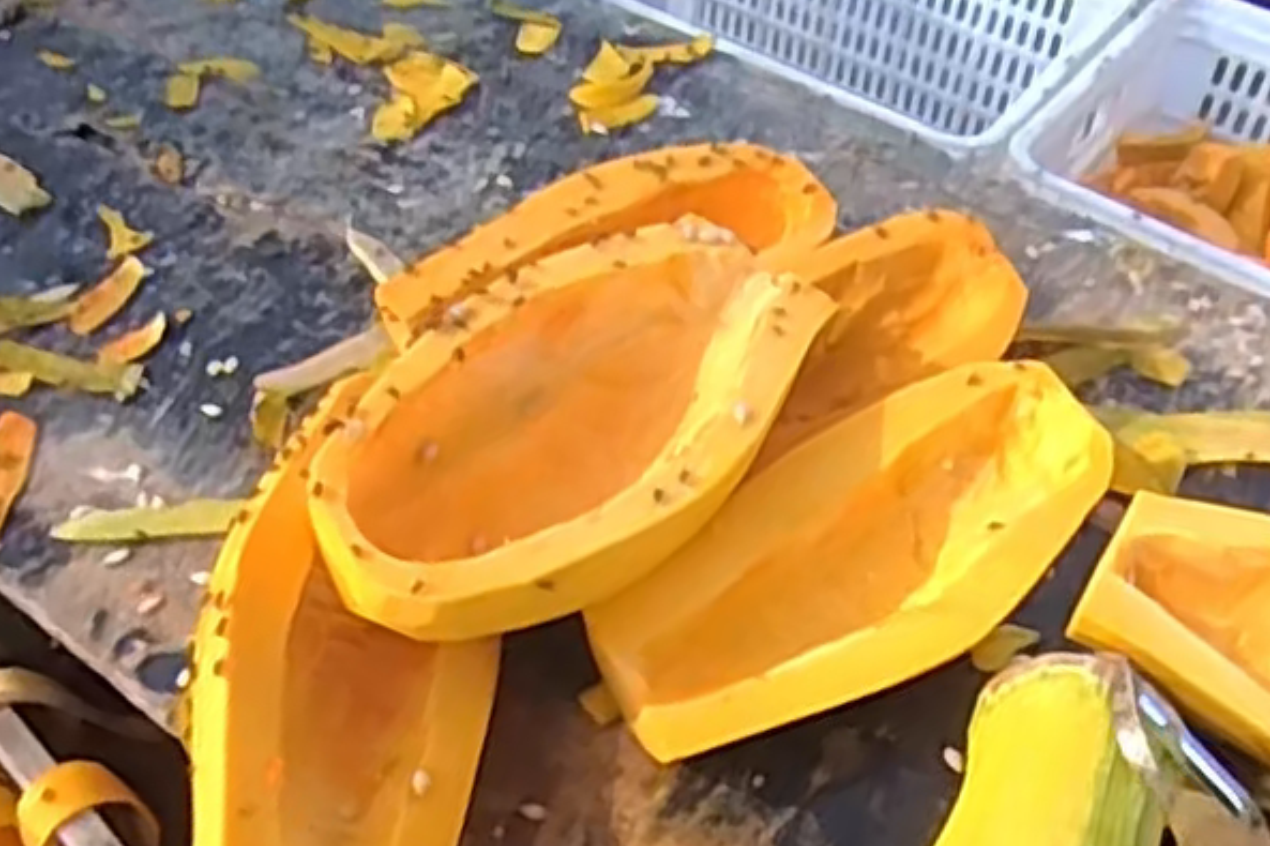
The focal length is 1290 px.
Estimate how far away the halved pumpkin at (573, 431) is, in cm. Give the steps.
Opposite edges: (357, 617), (780, 271)
Physical size ≈ 24.6 cm
Size in the image = sqrt((780 - 357)^2 + (617 - 271)^2) = 546 px
Depth = focal length * physical size / size in the image = 1290 * 24.6 / 546 = 58.1 cm
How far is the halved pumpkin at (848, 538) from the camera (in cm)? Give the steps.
Opposite edges: (614, 693), (1108, 433)
Physical size ≈ 25.8 cm
Size in the image = sqrt((1108 - 614)^2 + (693 - 433)^2) = 558 px
Depth = focal length * physical size / size in the image = 1290 * 25.8 / 558 = 59.6 cm
